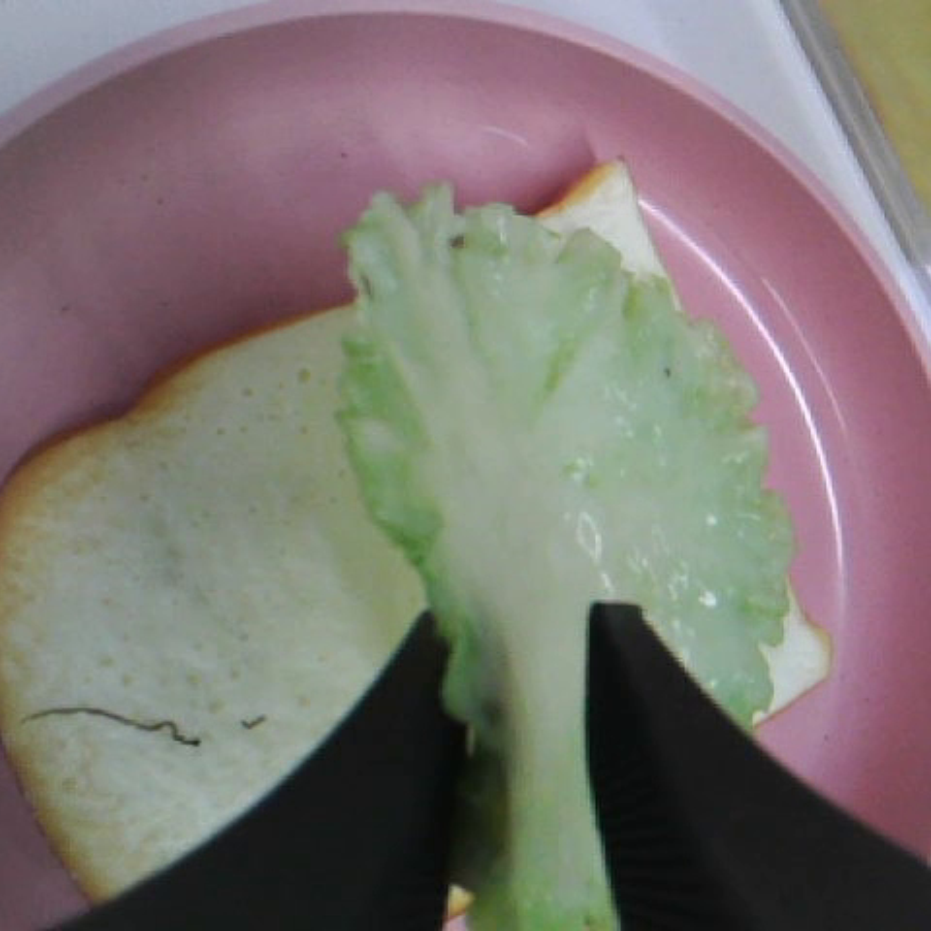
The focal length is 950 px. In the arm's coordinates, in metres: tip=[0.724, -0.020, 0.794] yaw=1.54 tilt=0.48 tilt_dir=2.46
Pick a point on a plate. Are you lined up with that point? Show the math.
Plate: at (154, 212)
Where the gripper would land: (522, 674)
Gap right in the picture ≈ -0.047 m
Gap up in the picture ≈ 0.067 m
Picture right, in the arm's axes = (cos(yaw), sin(yaw)) = (cos(1.54), sin(1.54)) = (0.031, 1.000)
Picture up, in the arm's axes = (-sin(yaw), cos(yaw)) = (-1.000, 0.031)
Move = gap right × picture right + gap up × picture up = -0.047 × (0.031, 1.000) + 0.067 × (-1.000, 0.031) = (-0.068, -0.045) m
New position = tip + move = (0.724, -0.020) + (-0.068, -0.045) = (0.656, -0.065) m
Length of the move = √((-0.068)² + (-0.045)²) = 0.082 m
Lined up (within 0.02 m)? 0.082 ≥ 0.02, so no
